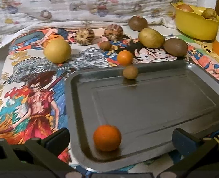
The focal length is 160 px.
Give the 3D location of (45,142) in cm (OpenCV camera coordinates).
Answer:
(-4.4, 3.7, 10.1)

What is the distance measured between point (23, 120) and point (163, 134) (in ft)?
0.721

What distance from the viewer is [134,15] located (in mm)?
533

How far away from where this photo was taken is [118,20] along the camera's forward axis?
0.516 m

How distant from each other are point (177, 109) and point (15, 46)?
443 mm

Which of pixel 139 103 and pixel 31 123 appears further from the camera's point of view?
pixel 139 103

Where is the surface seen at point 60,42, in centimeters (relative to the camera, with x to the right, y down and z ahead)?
(-11.2, -10.4, 34.2)

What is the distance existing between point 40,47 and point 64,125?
27.3 centimetres

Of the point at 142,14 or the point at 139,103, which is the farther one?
the point at 142,14

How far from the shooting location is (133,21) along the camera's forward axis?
50.2 centimetres

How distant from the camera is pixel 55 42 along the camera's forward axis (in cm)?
34.0

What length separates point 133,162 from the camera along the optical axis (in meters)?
0.166

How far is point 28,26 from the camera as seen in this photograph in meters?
0.441

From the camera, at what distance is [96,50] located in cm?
40.4

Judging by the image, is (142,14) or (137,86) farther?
(142,14)

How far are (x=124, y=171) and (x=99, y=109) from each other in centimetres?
10.5

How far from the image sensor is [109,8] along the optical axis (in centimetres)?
47.7
